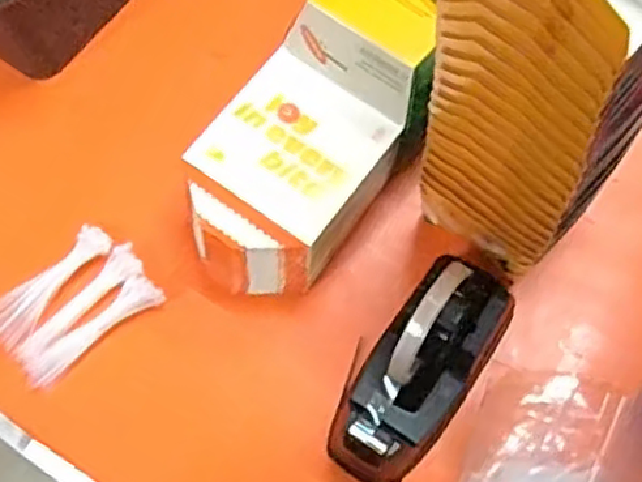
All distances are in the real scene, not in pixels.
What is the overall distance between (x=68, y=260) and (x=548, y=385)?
13.63 inches

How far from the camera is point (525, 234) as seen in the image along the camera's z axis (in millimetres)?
526

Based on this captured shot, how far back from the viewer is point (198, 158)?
581 millimetres

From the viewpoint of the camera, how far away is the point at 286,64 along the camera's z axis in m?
0.60

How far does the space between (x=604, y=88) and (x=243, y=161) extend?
27.7 centimetres

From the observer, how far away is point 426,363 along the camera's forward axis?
56.0 cm

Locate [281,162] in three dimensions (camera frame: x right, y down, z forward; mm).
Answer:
(-27, -53, 585)

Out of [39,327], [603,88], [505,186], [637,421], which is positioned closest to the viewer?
[603,88]

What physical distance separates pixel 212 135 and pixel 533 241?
224 millimetres

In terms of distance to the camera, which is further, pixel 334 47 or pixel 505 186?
pixel 334 47

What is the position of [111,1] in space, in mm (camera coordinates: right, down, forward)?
(-167, -191, 702)

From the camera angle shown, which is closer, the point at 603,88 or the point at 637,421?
the point at 603,88

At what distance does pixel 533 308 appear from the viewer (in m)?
0.63

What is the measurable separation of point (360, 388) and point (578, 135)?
233 millimetres

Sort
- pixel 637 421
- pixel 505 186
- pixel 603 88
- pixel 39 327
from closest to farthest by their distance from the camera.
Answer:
1. pixel 603 88
2. pixel 505 186
3. pixel 637 421
4. pixel 39 327

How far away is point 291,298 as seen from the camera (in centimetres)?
63.2

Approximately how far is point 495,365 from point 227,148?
0.24 meters

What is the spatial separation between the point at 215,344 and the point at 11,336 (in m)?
0.14

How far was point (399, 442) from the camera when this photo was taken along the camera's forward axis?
1.730 feet

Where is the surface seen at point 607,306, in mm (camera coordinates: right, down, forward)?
(216, 49, 639)

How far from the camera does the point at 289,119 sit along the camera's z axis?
0.60m

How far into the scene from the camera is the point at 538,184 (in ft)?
1.55
